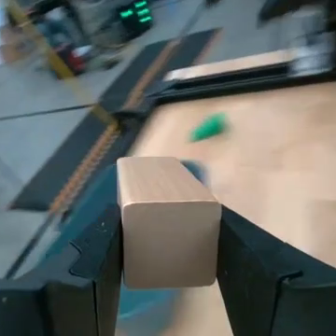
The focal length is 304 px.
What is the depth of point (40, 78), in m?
4.641
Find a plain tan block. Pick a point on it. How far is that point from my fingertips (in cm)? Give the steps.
Where the fingertips would meet: pixel (165, 224), depth ≈ 11.0 cm
Plain tan block: pixel (167, 221), depth ≈ 8.9 cm
Forward = object depth - fingertip depth = 8.9 - 11.0 = -2.1 cm
Right of the fingertips ≈ -0.1 cm
Down from the fingertips ≈ -0.4 cm
Straight-line distance = sqrt(forward^2 + right^2 + down^2) = sqrt((-2.1)^2 + (-0.1)^2 + (-0.4)^2) = 2.1 cm
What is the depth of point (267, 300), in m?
0.066
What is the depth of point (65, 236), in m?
0.353
